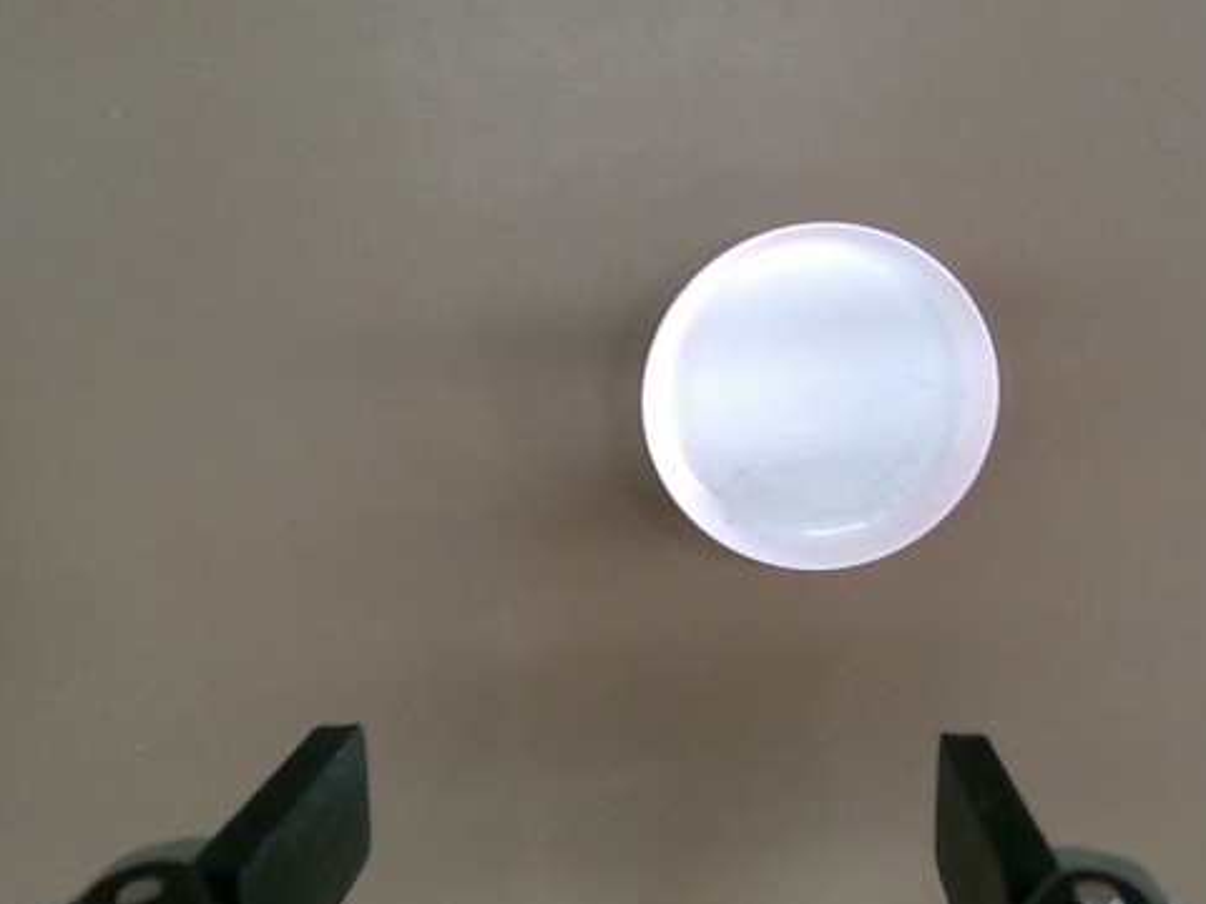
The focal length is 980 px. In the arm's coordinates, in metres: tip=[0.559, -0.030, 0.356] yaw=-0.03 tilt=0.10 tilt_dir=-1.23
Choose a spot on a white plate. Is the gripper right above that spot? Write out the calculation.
White plate: at (822, 367)
Spot straight below the gripper: (672, 378)
Error right in the image ~ 0.080 m
Error up in the image ~ 0.003 m
Image right, in the arm's axes = (cos(yaw), sin(yaw)) = (cos(-0.03), sin(-0.03)) = (1.000, -0.030)
Image up, in the arm's axes = (-sin(yaw), cos(yaw)) = (0.030, 1.000)
Move = error right * image right + error up * image up = 0.080 * (1.000, -0.030) + 0.003 * (0.030, 1.000) = (0.080, 0.001) m
Goal = tip + move = (0.559, -0.030) + (0.080, 0.001) = (0.639, -0.029) m
Length of the move = sqrt(0.080**2 + 0.001**2) = 0.080 m
Lined up (within 0.02 m)? 0.080 >= 0.02, so no
